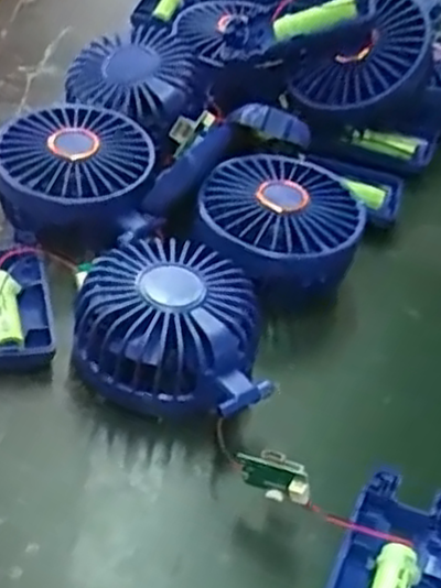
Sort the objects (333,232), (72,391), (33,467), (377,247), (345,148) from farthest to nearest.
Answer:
(345,148), (377,247), (333,232), (72,391), (33,467)

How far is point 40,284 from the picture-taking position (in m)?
0.416

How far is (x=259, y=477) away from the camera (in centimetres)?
32.9

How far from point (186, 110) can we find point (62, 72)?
148mm

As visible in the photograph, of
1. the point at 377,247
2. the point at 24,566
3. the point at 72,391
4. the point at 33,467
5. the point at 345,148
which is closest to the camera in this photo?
the point at 24,566

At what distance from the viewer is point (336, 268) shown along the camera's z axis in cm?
44.4

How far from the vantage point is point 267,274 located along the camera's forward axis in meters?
0.415

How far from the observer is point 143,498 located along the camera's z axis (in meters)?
0.350

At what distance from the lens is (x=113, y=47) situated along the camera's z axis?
512 mm

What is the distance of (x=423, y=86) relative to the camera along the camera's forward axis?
545mm

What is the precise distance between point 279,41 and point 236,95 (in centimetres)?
4.3

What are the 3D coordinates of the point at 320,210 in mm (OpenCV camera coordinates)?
(51, -42, 440)

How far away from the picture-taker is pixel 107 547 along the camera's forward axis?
326mm

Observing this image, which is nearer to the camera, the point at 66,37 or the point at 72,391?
the point at 72,391

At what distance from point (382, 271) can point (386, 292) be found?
0.017 m

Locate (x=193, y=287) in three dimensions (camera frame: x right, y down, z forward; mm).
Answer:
(-13, -2, 375)

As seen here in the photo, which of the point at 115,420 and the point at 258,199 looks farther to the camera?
the point at 258,199

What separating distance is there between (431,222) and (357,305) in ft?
0.427

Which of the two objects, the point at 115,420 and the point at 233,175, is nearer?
the point at 115,420

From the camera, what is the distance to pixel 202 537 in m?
0.338

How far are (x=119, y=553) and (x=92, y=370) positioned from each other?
0.087 meters

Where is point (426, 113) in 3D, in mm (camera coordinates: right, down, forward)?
(133, -116, 575)

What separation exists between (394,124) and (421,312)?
163 millimetres
